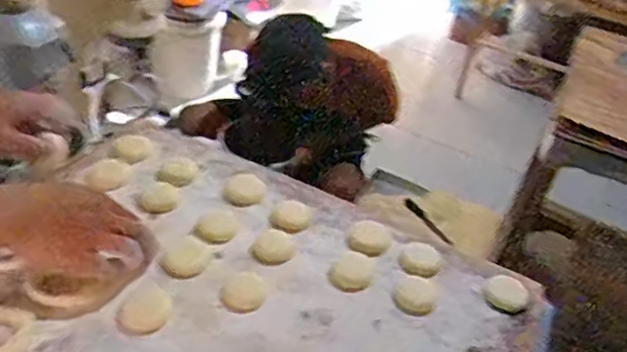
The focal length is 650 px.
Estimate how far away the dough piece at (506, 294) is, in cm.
76.0
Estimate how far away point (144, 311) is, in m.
0.66
